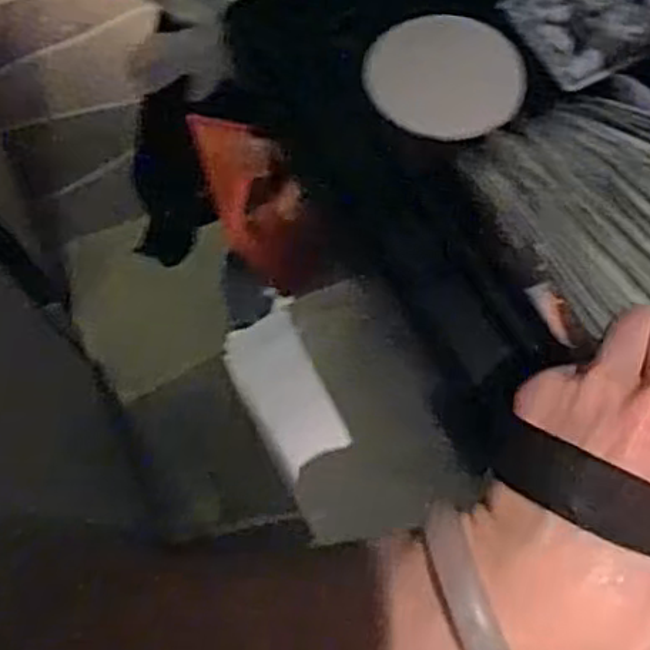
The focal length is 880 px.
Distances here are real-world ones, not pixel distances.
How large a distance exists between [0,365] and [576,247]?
1.477ft

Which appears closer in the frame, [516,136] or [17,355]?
[516,136]

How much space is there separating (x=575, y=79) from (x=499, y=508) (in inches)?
11.38

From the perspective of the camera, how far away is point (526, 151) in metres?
0.405

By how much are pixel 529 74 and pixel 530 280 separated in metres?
0.145

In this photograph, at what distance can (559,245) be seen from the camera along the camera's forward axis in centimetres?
38.7

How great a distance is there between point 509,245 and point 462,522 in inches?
6.61

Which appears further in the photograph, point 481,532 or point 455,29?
point 455,29

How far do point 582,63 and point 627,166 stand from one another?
0.102 metres

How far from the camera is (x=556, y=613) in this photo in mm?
246

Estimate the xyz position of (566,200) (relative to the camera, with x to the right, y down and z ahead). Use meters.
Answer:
(0.112, -0.058, 0.394)

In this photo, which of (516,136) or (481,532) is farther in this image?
(516,136)

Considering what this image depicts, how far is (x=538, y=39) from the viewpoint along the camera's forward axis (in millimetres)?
505

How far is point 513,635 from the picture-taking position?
24.9 cm

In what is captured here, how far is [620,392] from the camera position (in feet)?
0.825

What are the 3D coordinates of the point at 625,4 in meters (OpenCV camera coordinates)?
(0.180, -0.192, 0.500)

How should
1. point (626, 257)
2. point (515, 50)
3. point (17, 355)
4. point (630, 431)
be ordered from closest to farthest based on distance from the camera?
point (630, 431) < point (626, 257) < point (515, 50) < point (17, 355)

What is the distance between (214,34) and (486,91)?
0.180 metres

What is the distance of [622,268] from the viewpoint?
37.9 centimetres

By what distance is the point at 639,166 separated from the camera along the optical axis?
39.4 centimetres

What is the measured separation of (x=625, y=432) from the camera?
245mm

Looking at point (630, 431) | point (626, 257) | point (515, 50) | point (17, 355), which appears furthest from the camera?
point (17, 355)

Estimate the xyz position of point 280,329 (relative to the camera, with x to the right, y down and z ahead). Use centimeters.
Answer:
(-3.3, 0.3, 71.0)
